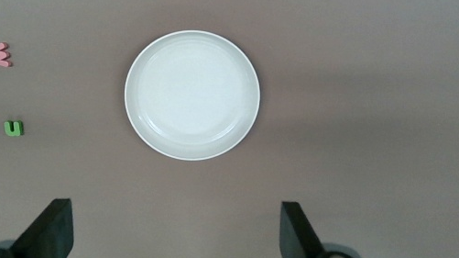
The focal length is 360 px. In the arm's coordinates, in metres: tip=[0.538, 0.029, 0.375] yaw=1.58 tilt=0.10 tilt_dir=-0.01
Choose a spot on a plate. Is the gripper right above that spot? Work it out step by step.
Plate: at (191, 84)
Going straight down, the gripper lands at: (193, 67)
Gap right in the image ≈ -0.003 m
Gap up in the image ≈ -0.026 m
Image right, in the arm's axes = (cos(yaw), sin(yaw)) = (cos(1.58), sin(1.58)) = (-0.009, 1.000)
Image up, in the arm's axes = (-sin(yaw), cos(yaw)) = (-1.000, -0.009)
Move = gap right × image right + gap up × image up = -0.003 × (-0.009, 1.000) + (-0.026) × (-1.000, -0.009) = (0.026, -0.003) m
Goal = tip + move = (0.538, 0.029) + (0.026, -0.003) = (0.564, 0.026) m
Distance to move = √(0.026² + (-0.003)²) = 0.026 m
Lined up (within 0.02 m)? 0.026 ≥ 0.02, so no
